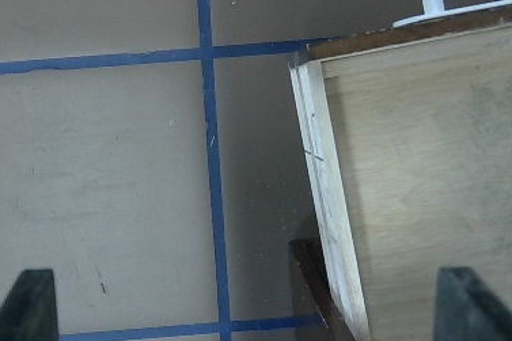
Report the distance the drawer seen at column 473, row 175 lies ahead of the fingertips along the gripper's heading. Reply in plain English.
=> Measured along the approach axis, the fingertips are short of the drawer seen at column 473, row 175 by 0.249 meters.
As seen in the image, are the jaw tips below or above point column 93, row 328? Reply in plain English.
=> In the image, the jaw tips are above point column 93, row 328.
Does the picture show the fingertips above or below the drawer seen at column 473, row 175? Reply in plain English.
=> In the picture, the fingertips are below the drawer seen at column 473, row 175.
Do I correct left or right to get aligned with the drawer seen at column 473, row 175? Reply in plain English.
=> Aligning the TCP with the drawer seen at column 473, row 175 requires a shift to the right.
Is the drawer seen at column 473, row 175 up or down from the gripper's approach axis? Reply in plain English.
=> In the gripper's frame, pointing straight at the drawer seen at column 473, row 175 requires the gripper to move down.
